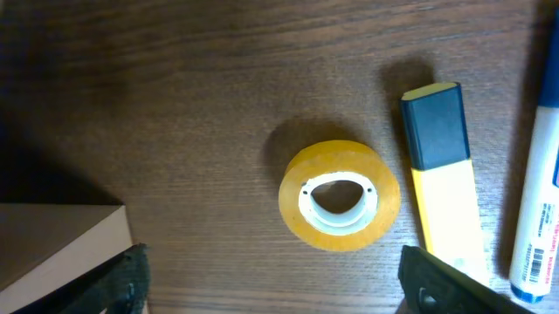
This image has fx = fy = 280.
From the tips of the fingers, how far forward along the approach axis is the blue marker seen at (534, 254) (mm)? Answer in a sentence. The approach-axis offset between the TCP and the blue marker seen at (534, 254) is 33 mm.
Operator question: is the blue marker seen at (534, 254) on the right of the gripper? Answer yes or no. Yes.
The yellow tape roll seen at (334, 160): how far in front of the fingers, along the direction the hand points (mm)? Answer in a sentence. Ignoring sideways offset, the yellow tape roll seen at (334, 160) is ahead of the fingertips along the gripper's axis by 45 mm.
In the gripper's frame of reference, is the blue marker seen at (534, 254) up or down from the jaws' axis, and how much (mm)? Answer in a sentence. The up/down offset of the blue marker seen at (534, 254) from the tool axis, in the tool frame, is 29 mm down.
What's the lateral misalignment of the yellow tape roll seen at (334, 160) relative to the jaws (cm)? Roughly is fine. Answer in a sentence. The arm's lateral step to align the jaws with the yellow tape roll seen at (334, 160) is 3 cm to the right.
